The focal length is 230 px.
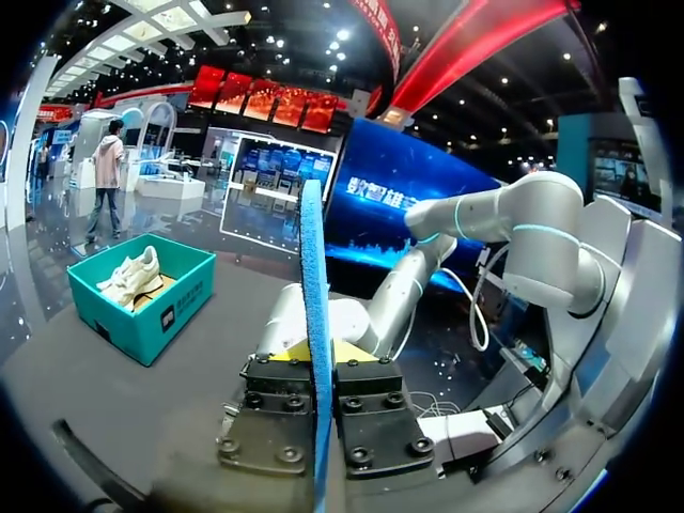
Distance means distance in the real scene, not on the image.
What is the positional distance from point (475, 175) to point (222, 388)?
259.3 centimetres

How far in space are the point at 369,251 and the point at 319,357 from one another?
87.91 inches

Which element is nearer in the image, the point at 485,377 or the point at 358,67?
the point at 485,377

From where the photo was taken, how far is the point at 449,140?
5.76 metres

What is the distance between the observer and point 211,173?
511.6 cm

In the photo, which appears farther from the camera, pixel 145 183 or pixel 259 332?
pixel 145 183

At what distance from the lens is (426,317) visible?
8.629 ft

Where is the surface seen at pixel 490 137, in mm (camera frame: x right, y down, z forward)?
(4694, -3568, 4914)

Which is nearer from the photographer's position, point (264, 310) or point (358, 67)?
point (264, 310)

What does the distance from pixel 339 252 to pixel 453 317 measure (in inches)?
77.65

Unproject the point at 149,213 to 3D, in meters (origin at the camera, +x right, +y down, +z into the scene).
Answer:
(-3.510, -0.808, 3.176)

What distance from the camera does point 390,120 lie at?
5.51m

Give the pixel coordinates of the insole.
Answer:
(312, 310)

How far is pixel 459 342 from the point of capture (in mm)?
2196

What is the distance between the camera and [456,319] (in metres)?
2.80

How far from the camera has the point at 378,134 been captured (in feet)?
6.18

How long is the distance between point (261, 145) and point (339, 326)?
5907mm

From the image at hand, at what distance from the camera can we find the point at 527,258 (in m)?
0.21
